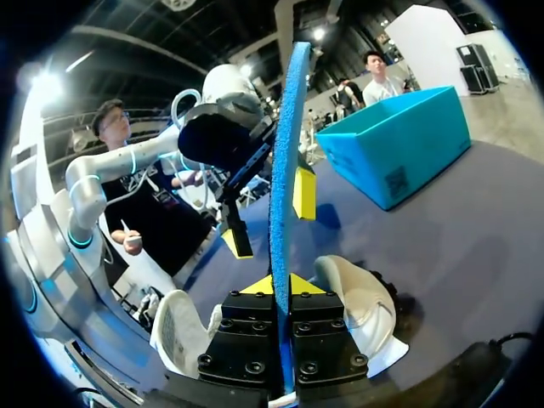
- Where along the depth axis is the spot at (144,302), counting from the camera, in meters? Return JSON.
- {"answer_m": 1.384}
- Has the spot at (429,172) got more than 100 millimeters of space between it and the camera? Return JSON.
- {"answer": true}
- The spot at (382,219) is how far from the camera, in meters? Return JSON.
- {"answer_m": 0.269}
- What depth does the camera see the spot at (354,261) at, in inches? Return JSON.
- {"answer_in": 9.3}
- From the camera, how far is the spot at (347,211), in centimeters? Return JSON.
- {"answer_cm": 35.5}
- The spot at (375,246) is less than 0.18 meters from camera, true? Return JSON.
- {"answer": false}
